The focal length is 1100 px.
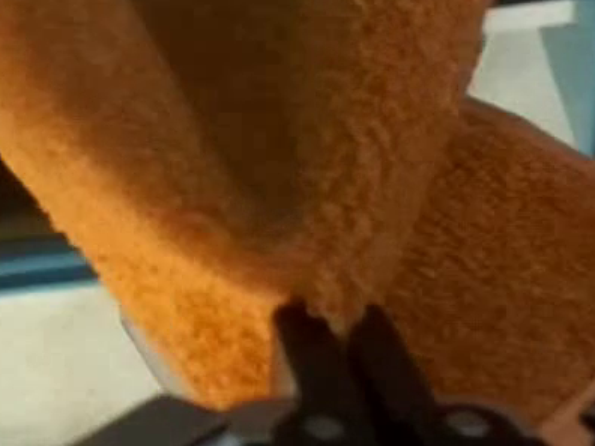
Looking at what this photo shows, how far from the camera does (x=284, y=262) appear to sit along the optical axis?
16.2 centimetres

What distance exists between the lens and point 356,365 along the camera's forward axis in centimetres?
14.7

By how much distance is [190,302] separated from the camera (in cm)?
16.6

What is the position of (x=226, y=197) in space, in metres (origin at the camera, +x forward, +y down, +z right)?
(0.170, -0.004, -0.011)

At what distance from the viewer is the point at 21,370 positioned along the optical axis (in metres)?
1.37

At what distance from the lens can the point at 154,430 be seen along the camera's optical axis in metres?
0.12

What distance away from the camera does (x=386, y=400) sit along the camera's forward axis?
133 mm

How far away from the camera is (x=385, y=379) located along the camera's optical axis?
139mm

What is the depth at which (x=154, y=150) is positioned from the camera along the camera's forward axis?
0.17 m

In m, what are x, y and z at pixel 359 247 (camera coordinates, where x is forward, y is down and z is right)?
(0.165, 0.004, 0.009)

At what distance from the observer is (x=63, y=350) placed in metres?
1.36
